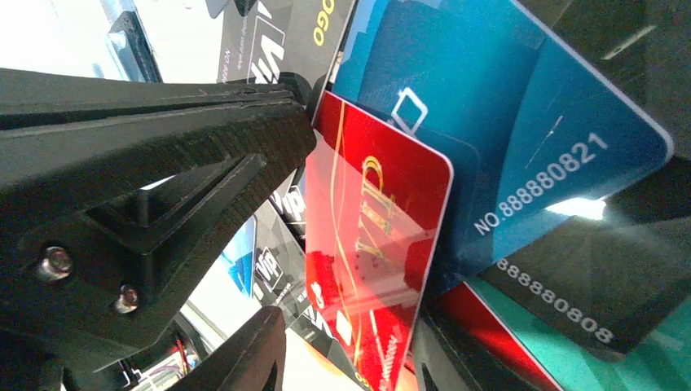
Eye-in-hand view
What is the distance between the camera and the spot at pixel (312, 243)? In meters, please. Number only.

0.119

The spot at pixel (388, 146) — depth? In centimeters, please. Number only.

7.5

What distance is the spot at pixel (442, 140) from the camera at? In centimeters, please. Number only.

6.4

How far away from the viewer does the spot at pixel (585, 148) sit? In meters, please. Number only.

0.046

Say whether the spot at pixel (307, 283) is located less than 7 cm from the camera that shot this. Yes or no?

no

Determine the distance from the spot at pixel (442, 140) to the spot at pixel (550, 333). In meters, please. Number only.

0.041

